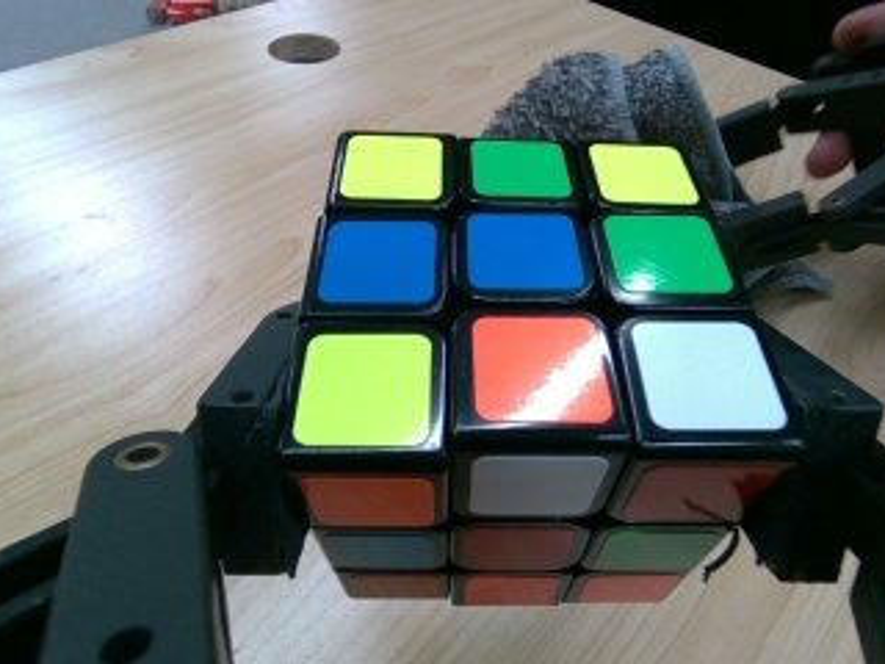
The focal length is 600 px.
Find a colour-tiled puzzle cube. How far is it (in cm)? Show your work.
Location: (540, 435)
Endpoints: (298, 362), (781, 386)
Size in the image = sqrt((781 - 298)**2 + (386 - 362)**2) = 484 px
True size ~ 5.9 cm
Distance from the camera = focal length * true size / size in the image = 600 * 5.9 / 484 = 7.3 cm
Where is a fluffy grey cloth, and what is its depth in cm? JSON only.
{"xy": [593, 98], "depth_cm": 21.3}
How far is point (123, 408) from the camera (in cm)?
21.0
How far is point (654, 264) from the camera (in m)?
0.083
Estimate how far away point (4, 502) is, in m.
0.185
